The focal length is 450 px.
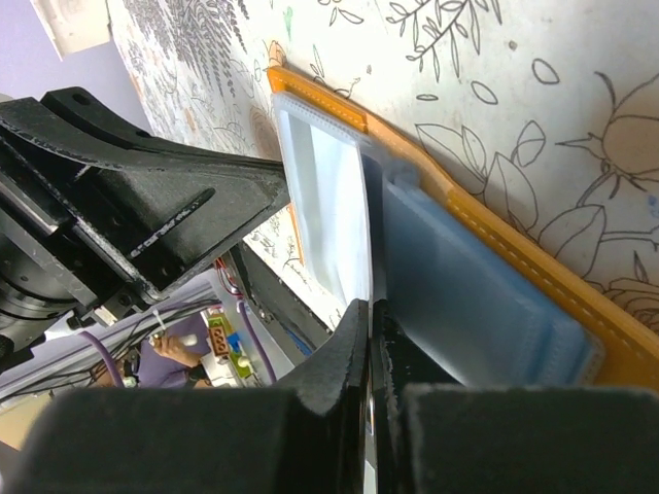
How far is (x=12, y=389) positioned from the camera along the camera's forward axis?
0.757 meters

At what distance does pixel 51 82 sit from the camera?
2.117ft

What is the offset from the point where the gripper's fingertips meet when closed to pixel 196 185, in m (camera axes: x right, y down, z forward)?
(-0.072, -0.047, 0.052)

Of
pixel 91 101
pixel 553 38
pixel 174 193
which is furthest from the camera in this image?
pixel 91 101

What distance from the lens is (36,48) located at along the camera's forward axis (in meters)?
0.623

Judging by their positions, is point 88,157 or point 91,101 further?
point 91,101

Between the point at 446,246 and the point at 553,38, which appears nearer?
the point at 553,38

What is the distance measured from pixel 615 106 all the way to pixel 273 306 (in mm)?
348

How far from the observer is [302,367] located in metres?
0.088

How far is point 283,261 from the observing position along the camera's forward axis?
30.2cm

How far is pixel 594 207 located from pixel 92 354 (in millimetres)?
876

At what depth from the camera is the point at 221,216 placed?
206 mm

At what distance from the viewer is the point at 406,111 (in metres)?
0.115

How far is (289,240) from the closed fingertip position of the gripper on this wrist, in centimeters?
12.5

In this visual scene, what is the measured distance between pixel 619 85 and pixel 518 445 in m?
0.062

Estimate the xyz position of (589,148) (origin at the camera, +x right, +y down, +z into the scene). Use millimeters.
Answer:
(45, -17, 73)

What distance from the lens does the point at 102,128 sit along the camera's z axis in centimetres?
21.2

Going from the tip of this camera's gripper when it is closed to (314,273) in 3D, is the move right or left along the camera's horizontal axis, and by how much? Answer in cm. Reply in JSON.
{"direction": "left", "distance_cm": 2.1}

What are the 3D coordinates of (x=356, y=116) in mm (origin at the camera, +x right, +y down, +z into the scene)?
(8, -39, 133)

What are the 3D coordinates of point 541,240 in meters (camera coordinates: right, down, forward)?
(0.046, -0.001, 0.092)

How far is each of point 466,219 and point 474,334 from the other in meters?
0.029

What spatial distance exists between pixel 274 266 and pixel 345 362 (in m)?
0.247

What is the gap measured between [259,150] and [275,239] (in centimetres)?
6.9

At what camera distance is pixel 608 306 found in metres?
0.079

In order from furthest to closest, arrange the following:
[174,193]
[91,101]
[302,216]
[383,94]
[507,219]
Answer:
[91,101] → [174,193] → [302,216] → [383,94] → [507,219]

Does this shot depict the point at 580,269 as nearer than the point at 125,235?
Yes

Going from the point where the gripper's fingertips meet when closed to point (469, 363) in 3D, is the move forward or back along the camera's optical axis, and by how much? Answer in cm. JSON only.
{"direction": "back", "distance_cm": 3.5}
